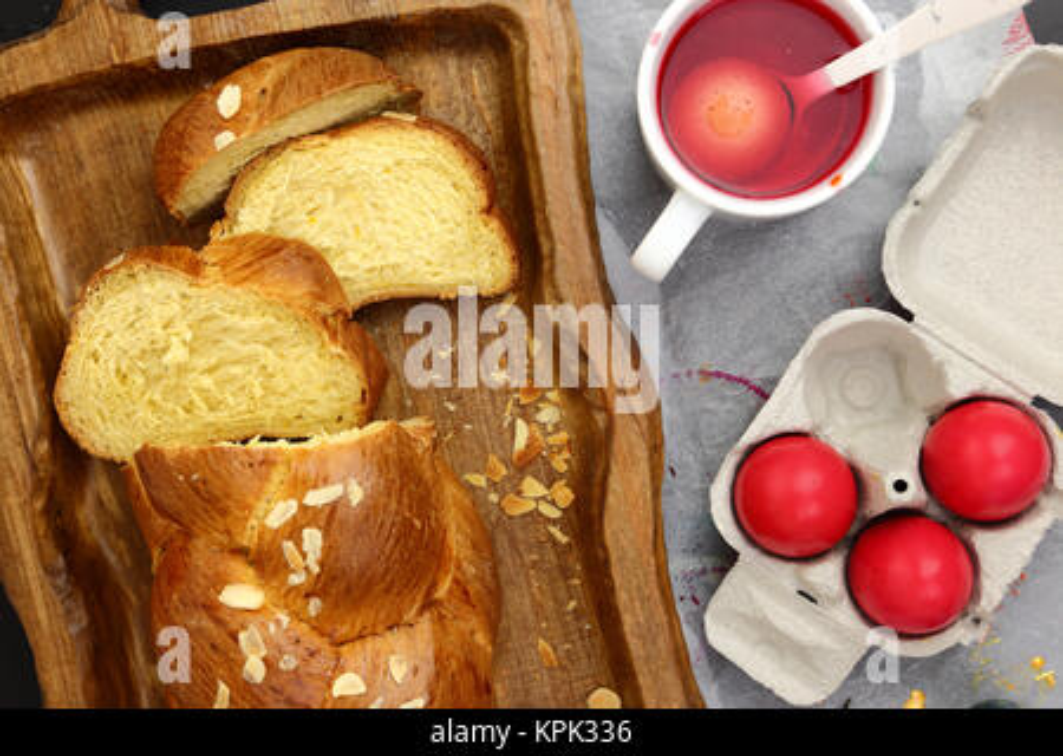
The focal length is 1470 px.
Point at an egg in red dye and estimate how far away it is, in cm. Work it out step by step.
Location: (986, 461)
Edge pixels: (922, 454), (1050, 466)
Span in pixels = sqrt((1050 - 922)^2 + (466 - 454)^2) = 129 px
Actual span: about 4.4 cm
Depth = focal length * actual span / span in pixels = 1470 * 4.4 / 129 = 50.1 cm
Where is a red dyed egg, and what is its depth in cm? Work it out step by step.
Location: (910, 575)
Edge pixels: (853, 546), (969, 601)
Span in pixels = sqrt((969 - 853)^2 + (601 - 546)^2) = 128 px
Actual span: about 4.5 cm
Depth = focal length * actual span / span in pixels = 1470 * 4.5 / 128 = 51.7 cm
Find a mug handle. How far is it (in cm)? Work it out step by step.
Location: (669, 235)
Edge pixels: (643, 275), (695, 199)
Span in pixels = sqrt((695 - 643)^2 + (275 - 199)^2) = 92 px
Actual span: about 3.0 cm
Depth = focal length * actual span / span in pixels = 1470 * 3.0 / 92 = 47.9 cm
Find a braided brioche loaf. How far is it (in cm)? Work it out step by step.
Location: (320, 572)
Edge pixels: (140, 520), (494, 620)
Span in pixels = sqrt((494 - 140)^2 + (620 - 520)^2) = 368 px
Actual span: about 12.2 cm
Depth = focal length * actual span / span in pixels = 1470 * 12.2 / 368 = 48.7 cm
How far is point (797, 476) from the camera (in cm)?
51.0
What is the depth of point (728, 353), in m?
0.556
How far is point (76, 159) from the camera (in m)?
0.525
